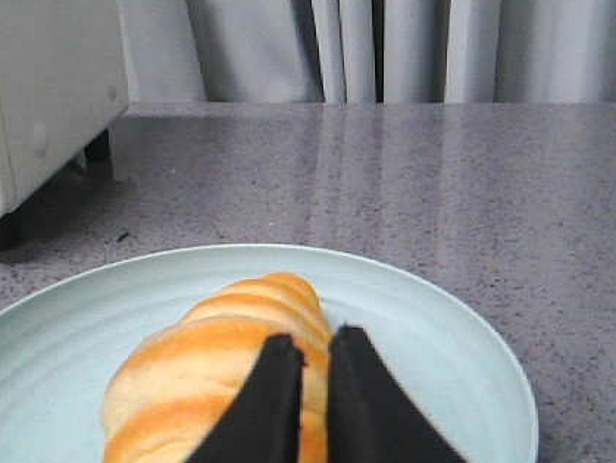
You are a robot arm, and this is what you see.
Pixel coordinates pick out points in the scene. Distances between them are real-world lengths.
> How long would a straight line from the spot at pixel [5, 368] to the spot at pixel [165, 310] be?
Going straight from the spot at pixel [5, 368] to the spot at pixel [165, 310] covers 66mm.
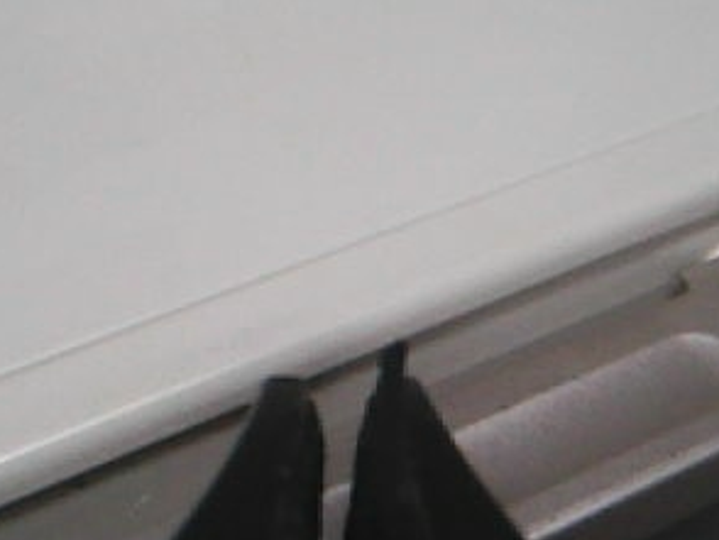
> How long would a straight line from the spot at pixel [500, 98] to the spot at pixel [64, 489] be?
Going straight from the spot at pixel [500, 98] to the spot at pixel [64, 489] covers 82mm.
